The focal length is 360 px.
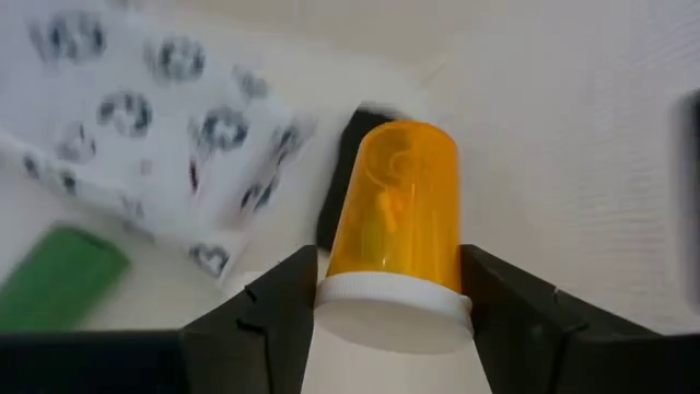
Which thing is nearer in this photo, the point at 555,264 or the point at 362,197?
the point at 362,197

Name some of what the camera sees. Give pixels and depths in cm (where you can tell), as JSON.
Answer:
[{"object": "orange bottle", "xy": [396, 210], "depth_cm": 9.2}, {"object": "black block", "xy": [340, 180]}]

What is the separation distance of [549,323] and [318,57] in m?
0.233

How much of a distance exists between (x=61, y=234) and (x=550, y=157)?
338 millimetres

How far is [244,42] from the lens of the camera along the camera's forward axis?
237mm

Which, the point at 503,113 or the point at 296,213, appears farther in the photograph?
the point at 503,113

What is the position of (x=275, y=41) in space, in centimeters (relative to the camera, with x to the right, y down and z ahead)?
(-5.3, -10.8, 24.2)

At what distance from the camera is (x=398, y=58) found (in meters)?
0.272

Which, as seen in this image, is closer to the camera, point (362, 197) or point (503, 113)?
point (362, 197)

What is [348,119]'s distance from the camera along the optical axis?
0.255 meters

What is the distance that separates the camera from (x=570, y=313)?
0.204 feet

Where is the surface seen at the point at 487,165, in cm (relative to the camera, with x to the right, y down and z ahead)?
(10.7, -2.5, 27.9)

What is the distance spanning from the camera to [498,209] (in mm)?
274

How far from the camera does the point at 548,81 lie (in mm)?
306

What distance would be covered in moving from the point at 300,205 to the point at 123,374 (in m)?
0.203

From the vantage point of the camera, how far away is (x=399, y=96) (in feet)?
0.881

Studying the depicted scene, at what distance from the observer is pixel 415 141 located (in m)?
0.106

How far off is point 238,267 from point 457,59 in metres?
0.232
